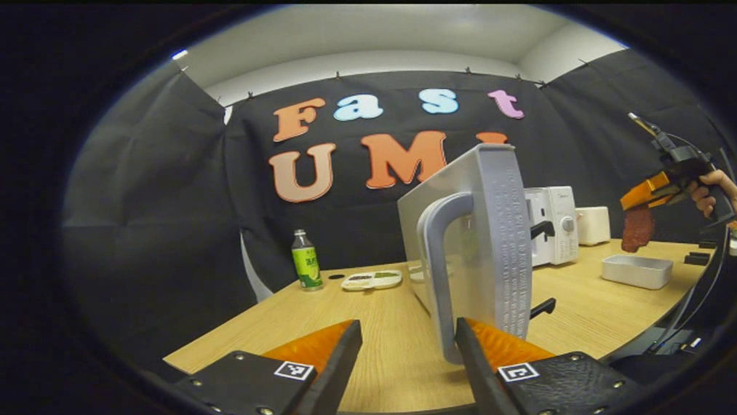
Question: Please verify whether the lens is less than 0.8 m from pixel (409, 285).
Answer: yes

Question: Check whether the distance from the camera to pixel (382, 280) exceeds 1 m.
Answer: no

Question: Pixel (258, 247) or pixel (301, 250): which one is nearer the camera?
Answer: pixel (301, 250)

